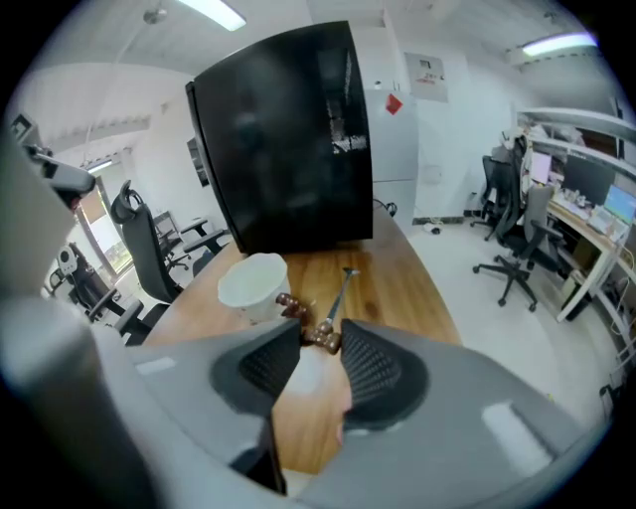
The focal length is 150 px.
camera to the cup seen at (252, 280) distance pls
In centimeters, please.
That's 23.8 cm.
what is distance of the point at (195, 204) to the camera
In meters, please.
Close to 2.252 m.
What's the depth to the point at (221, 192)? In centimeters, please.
Approximately 30.7 cm.
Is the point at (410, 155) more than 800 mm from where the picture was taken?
Yep
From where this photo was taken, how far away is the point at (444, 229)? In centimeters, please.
The camera is 161.5 cm from the point at (444, 229).
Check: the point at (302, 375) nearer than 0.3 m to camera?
Yep
